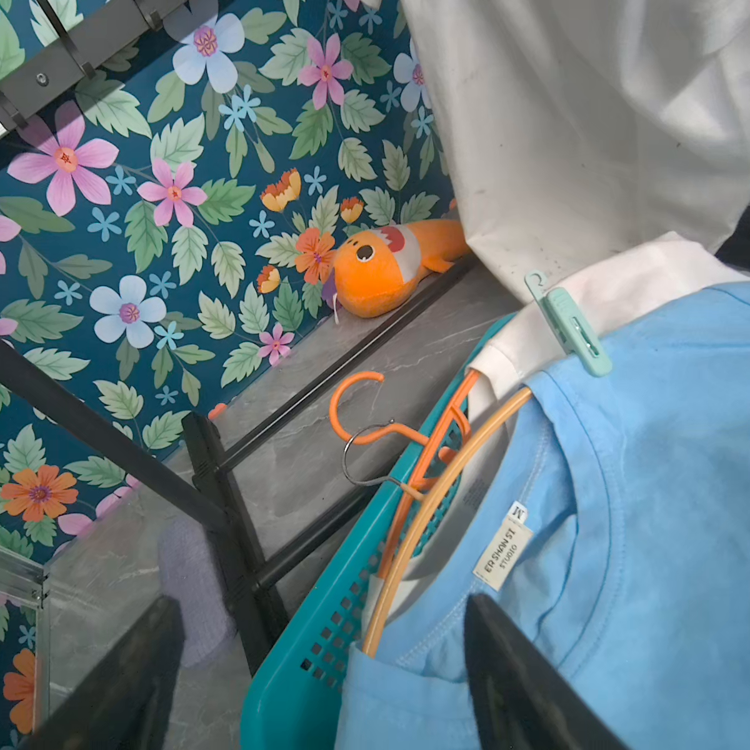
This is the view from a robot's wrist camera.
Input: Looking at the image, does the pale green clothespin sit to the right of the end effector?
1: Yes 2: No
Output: 1
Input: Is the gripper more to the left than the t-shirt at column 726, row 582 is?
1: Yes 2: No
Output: 1
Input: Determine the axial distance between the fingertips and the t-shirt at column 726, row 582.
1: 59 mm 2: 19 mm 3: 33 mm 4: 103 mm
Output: 1
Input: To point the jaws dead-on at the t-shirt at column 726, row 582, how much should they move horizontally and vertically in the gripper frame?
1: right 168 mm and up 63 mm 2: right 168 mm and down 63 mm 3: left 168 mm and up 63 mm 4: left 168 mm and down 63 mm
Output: 2
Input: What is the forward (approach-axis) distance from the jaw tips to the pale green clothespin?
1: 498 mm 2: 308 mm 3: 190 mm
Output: 3
